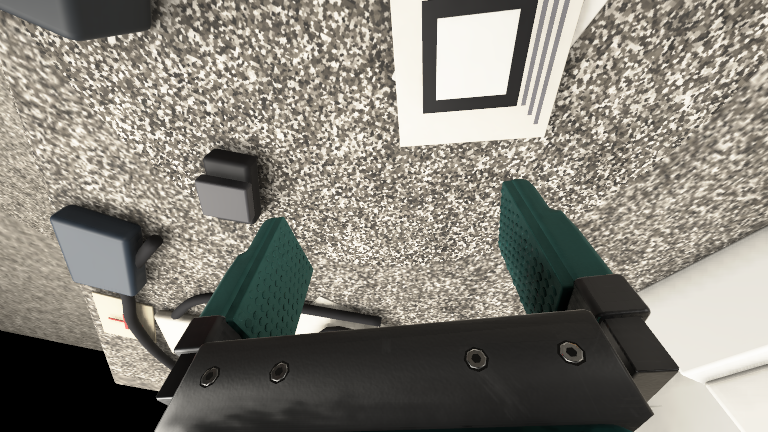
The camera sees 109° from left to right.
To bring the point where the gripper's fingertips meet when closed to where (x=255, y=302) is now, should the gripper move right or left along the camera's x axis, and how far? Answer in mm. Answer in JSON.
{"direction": "left", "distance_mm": 50}

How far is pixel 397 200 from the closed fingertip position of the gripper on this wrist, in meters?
0.227

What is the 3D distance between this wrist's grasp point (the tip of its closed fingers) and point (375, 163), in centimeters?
20.5

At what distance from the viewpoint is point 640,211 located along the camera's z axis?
35.5 centimetres

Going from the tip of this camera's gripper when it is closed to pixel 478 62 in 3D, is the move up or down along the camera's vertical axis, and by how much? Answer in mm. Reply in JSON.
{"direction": "up", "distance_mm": 142}

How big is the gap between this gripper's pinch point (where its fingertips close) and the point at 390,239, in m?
0.270

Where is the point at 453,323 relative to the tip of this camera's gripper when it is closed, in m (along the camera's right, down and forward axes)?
(0.011, 0.017, -0.068)

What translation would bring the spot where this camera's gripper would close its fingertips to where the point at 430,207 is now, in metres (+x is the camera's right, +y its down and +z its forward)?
(0.056, -0.018, 0.231)

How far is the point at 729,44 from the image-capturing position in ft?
0.790

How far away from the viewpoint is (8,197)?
130.3 cm

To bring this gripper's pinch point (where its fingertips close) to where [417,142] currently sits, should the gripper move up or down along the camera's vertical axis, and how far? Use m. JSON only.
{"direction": "up", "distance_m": 0.086}

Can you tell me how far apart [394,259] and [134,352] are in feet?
2.297

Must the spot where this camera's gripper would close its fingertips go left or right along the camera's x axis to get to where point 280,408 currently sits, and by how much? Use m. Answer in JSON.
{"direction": "left", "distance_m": 0.026}

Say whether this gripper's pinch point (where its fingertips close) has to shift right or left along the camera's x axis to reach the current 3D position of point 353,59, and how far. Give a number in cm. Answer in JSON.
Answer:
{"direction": "left", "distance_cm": 3.3}

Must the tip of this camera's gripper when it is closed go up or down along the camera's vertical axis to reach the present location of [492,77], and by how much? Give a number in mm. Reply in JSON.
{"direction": "up", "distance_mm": 133}

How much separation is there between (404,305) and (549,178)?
1.025 ft

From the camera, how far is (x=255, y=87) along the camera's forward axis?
0.905 feet

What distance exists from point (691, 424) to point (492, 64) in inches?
32.17

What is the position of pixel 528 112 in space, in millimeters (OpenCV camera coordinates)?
(141, -101, 272)

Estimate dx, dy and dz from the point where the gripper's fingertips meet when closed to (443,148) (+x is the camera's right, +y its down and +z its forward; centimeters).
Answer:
(6.1, -8.2, 17.9)
